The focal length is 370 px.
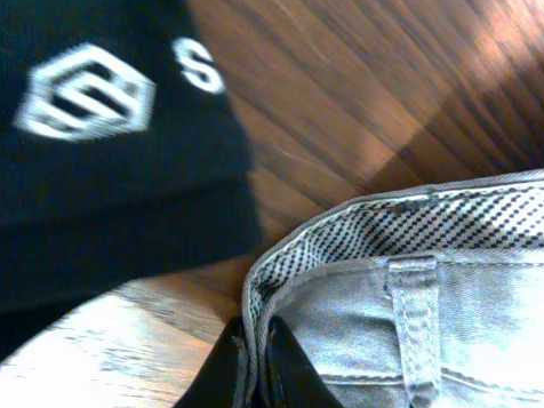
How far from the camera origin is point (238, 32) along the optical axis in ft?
0.232

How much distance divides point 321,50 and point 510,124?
0.211ft

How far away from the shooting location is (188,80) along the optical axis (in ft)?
0.201

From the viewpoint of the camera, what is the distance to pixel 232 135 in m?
0.065

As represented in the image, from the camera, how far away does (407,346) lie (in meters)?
0.104

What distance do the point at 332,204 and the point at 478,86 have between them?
0.049 m

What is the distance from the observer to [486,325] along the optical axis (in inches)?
4.17

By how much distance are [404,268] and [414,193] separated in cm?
2.0

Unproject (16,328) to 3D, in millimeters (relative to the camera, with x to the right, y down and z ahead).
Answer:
(-43, 21, 60)

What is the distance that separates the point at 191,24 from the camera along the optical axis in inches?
2.53

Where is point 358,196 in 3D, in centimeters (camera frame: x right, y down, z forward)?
(2.2, -0.2, 9.7)

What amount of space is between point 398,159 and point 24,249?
84mm

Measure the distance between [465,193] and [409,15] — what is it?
4.4 cm

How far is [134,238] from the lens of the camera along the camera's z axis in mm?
60

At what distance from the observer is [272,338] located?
0.078 m

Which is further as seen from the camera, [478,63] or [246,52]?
[478,63]

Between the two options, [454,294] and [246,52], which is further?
[454,294]

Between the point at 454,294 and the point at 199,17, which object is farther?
the point at 454,294

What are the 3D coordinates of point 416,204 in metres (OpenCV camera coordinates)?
(0.036, 0.000, 0.093)

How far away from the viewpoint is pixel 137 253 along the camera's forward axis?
0.198 ft

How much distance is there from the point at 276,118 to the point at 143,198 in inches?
1.38
